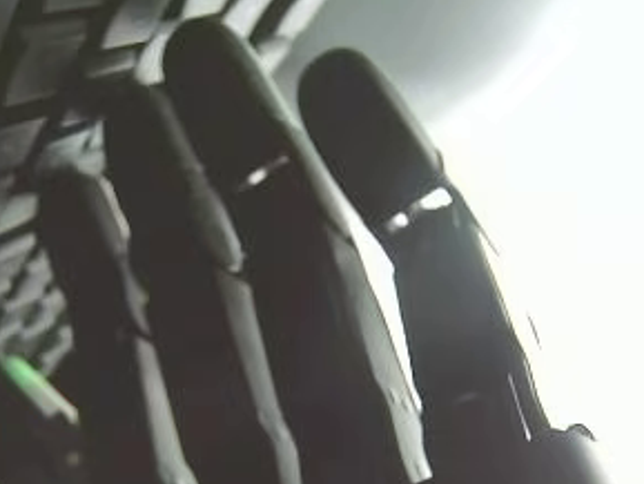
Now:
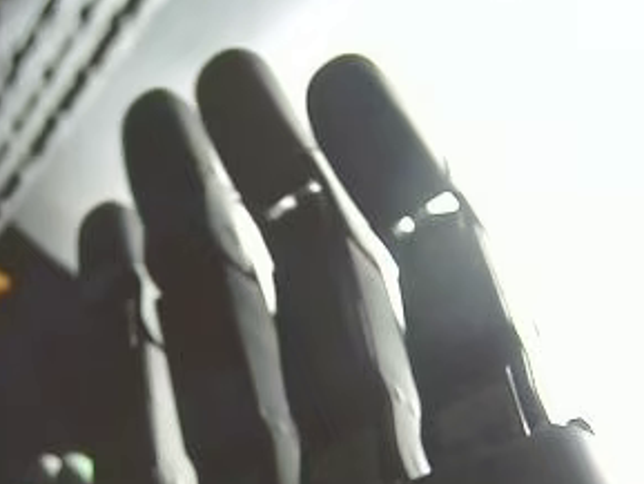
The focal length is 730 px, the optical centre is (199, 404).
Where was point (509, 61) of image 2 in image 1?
[554, 246]
